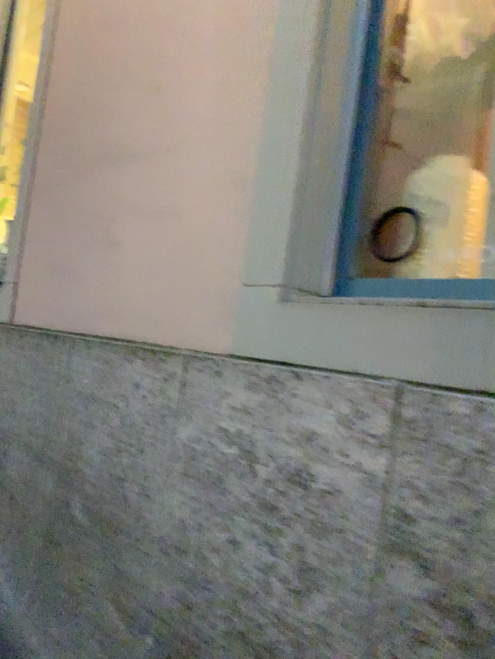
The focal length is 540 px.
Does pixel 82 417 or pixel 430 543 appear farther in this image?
pixel 82 417

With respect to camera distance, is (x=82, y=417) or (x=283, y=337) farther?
(x=82, y=417)

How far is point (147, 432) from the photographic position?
148 centimetres

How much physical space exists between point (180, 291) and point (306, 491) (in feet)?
2.18

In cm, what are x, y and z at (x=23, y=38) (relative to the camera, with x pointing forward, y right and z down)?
(310, -127, -161)

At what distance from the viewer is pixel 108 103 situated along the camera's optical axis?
193cm

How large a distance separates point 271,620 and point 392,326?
2.12ft

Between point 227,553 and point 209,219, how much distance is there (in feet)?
2.73

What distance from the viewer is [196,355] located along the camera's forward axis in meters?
1.40

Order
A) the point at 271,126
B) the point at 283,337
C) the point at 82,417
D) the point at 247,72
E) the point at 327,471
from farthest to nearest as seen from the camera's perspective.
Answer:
the point at 82,417 > the point at 247,72 > the point at 271,126 > the point at 283,337 > the point at 327,471

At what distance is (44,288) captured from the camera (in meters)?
2.10

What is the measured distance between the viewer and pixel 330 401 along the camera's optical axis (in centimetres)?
109

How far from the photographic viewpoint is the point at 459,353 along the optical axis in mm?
940

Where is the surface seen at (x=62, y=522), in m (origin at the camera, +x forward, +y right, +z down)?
(1.71, -0.58, 0.63)

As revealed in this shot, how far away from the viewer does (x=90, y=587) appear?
1.55m

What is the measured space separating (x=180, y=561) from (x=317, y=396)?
0.56 meters

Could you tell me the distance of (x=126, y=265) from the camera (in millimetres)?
1708

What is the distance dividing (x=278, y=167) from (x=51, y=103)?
140 centimetres

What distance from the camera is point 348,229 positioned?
1335 millimetres

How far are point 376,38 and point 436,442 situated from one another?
1028 millimetres

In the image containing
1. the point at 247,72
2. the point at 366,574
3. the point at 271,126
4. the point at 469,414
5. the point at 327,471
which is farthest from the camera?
the point at 247,72

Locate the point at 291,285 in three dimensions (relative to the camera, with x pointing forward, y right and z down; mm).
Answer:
(1260, 104, -85)
